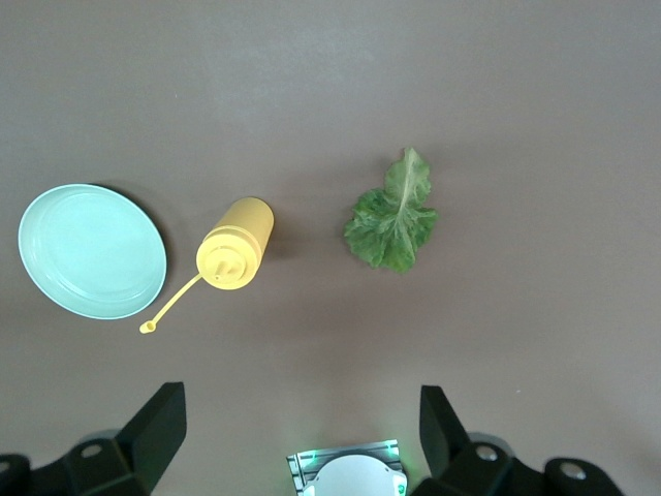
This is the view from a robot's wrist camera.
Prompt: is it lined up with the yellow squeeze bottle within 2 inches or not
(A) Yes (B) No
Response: B

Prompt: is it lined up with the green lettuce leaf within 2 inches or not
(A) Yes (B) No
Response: B

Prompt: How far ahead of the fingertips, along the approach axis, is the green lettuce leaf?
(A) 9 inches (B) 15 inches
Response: B

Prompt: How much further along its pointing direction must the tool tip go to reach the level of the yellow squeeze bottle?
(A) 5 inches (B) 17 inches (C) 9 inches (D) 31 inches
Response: C

